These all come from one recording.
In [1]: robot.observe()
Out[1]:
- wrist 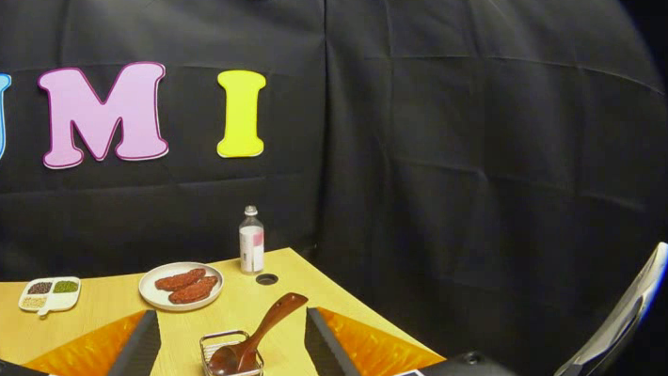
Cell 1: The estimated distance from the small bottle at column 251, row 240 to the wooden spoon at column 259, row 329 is 367 millimeters.
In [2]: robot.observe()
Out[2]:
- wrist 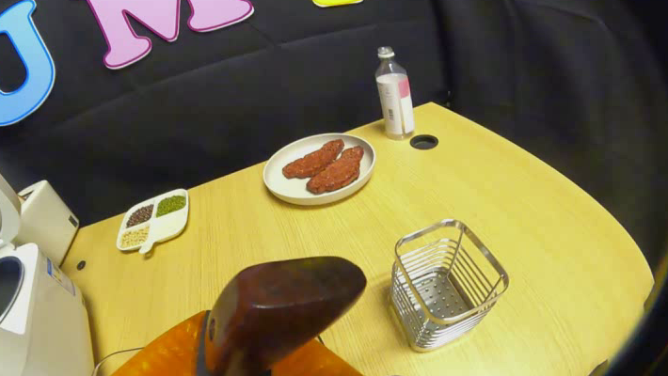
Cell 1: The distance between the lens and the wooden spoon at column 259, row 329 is 330 millimeters.
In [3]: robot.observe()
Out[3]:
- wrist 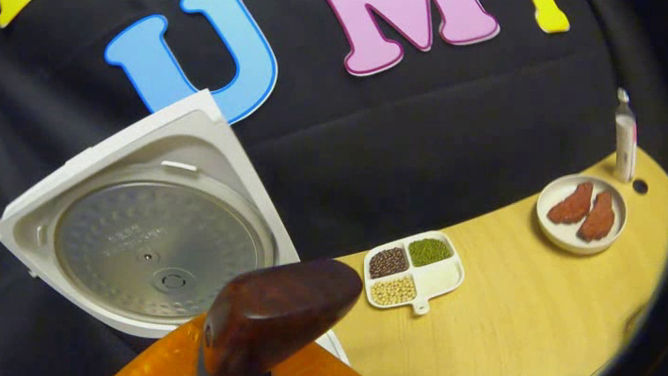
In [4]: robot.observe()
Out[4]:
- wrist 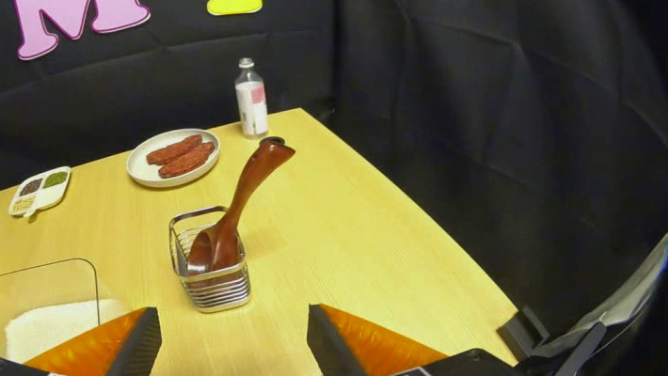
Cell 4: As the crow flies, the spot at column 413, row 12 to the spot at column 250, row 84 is 508 millimeters.
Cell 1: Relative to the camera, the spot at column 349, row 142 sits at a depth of 1032 millimeters.
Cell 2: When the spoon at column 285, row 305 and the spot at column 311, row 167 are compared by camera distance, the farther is the spot at column 311, row 167.
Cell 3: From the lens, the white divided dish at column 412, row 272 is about 467 millimeters away.
